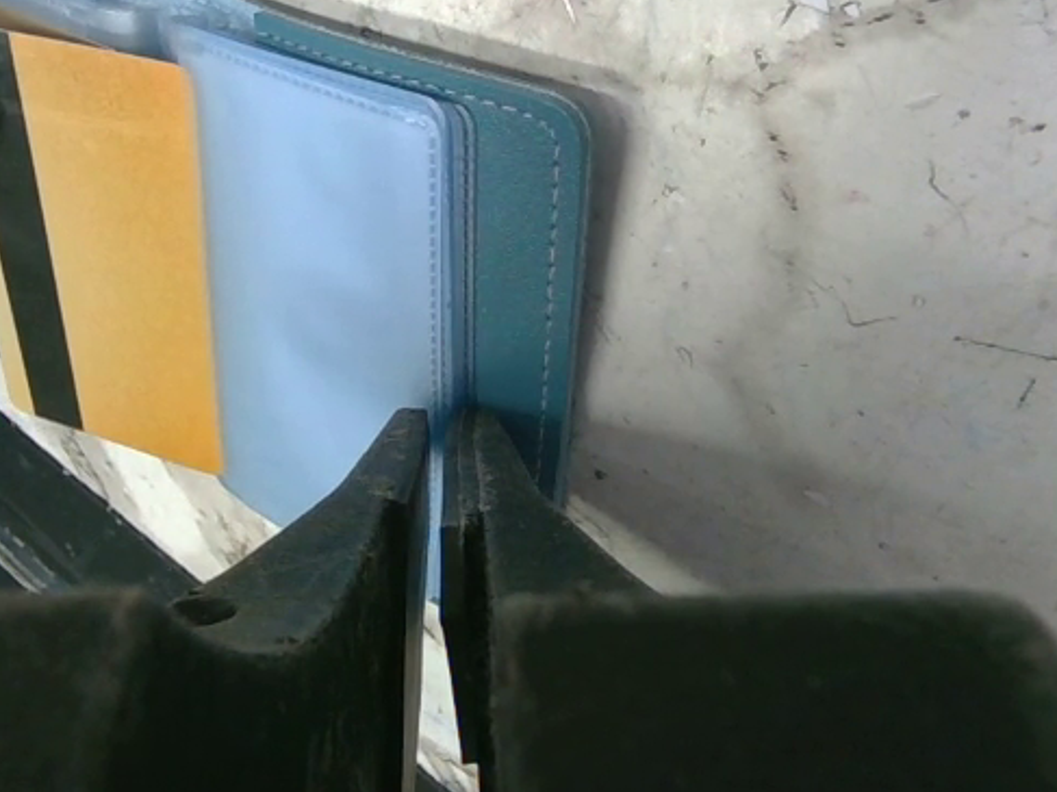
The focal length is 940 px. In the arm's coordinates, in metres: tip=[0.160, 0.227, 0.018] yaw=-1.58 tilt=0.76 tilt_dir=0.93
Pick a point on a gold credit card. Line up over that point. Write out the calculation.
Gold credit card: pixel (113, 272)
Spot straight below the gripper: (474, 406)
Error right in the image ≈ -0.074 m
Error up in the image ≈ 0.010 m
Image right, in the arm's axes = (cos(yaw), sin(yaw)) = (cos(-1.58), sin(-1.58)) = (-0.009, -1.000)
Image up, in the arm's axes = (-sin(yaw), cos(yaw)) = (1.000, -0.009)
Move = error right · image right + error up · image up = -0.074 · (-0.009, -1.000) + 0.010 · (1.000, -0.009) = (0.011, 0.074) m
Target = tip + move = (0.160, 0.227) + (0.011, 0.074) = (0.171, 0.301) m
Length of the move = √(0.011² + 0.074²) = 0.075 m
Lined up before moving (within 0.02 m)? 0.075 ≥ 0.02, so no
